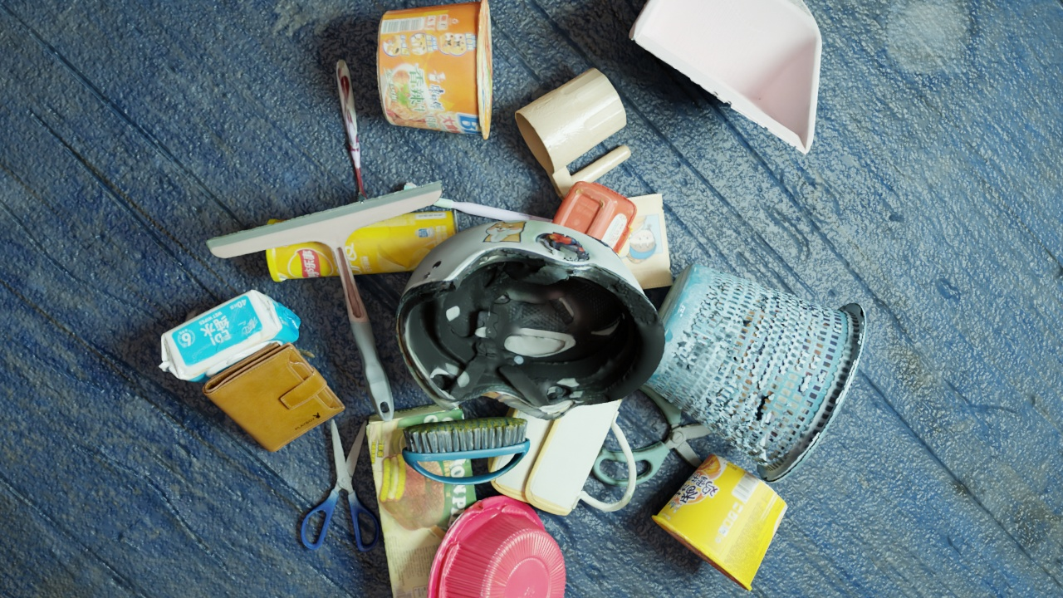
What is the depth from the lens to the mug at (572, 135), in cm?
89.7
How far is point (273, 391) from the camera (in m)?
0.845
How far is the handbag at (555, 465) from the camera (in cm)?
91.6
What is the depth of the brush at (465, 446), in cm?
84.9
